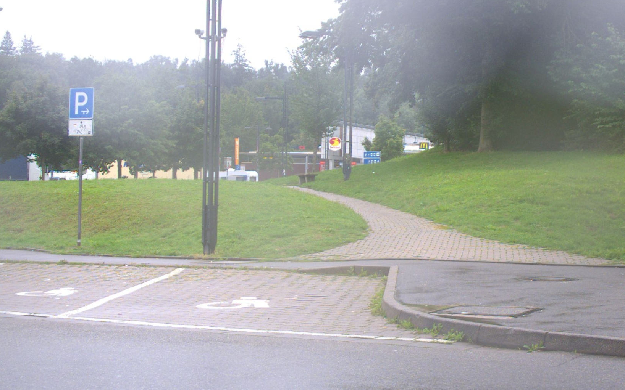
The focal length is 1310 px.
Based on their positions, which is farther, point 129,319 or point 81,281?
point 81,281

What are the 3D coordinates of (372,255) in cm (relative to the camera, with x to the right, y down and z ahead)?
(100, 101, 2184)

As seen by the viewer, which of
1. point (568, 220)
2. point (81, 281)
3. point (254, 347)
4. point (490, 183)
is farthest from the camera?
point (490, 183)

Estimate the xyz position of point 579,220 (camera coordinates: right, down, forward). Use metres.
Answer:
(5.56, 0.54, 27.19)

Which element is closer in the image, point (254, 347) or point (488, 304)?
point (254, 347)

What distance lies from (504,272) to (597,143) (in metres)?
26.3

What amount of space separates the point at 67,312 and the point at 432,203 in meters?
18.6

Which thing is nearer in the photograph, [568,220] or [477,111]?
[568,220]

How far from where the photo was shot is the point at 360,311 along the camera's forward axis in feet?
48.7

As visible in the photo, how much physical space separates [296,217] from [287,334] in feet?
44.3

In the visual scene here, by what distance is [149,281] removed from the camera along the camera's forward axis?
1905 centimetres

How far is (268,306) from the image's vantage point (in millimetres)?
15824

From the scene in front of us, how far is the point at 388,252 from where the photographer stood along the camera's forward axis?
22.5 metres

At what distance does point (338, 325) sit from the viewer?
44.9ft

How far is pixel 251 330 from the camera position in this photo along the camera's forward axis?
528 inches

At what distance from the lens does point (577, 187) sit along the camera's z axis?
30.3 meters

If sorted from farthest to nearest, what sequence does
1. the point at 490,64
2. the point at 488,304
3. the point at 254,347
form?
the point at 490,64
the point at 488,304
the point at 254,347

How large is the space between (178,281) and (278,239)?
5.69 meters

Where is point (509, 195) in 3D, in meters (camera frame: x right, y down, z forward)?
(4.57, 0.01, 30.25)

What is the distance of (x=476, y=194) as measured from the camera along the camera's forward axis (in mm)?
31946

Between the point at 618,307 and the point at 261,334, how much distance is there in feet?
12.4

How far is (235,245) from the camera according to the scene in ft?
80.1

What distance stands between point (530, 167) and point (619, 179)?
689 centimetres
